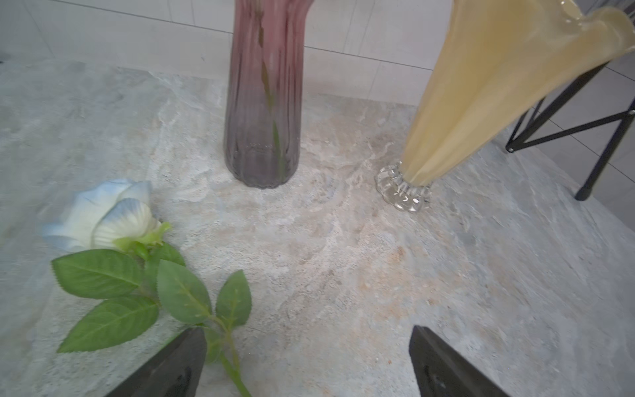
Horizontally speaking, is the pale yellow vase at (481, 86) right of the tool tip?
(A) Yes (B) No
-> A
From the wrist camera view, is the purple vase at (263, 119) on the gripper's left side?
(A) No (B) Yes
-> B
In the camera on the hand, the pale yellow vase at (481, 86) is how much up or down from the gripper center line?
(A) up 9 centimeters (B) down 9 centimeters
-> A
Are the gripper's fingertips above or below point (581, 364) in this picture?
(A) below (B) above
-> B
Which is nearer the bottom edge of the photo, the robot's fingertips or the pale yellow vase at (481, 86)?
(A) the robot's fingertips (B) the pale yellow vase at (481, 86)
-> A
